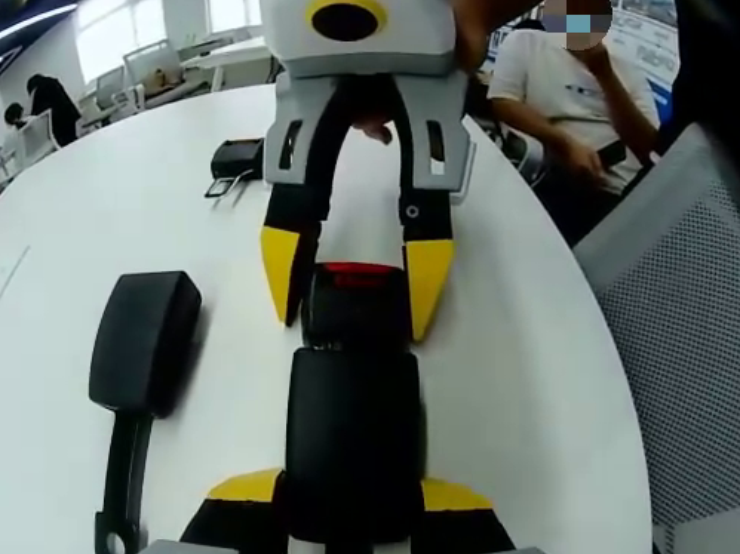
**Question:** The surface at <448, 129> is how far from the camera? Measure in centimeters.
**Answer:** 13

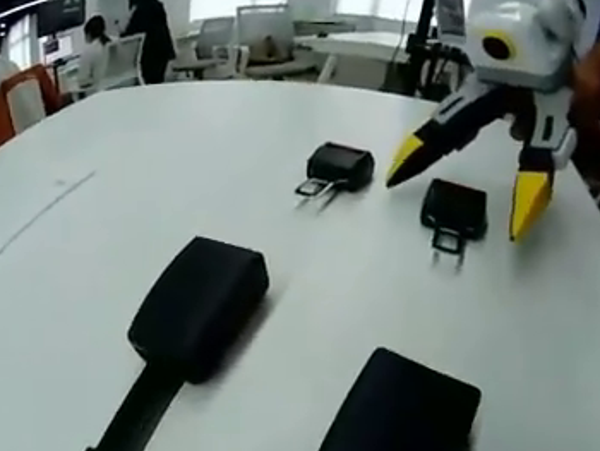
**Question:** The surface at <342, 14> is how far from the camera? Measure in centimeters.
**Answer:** 403

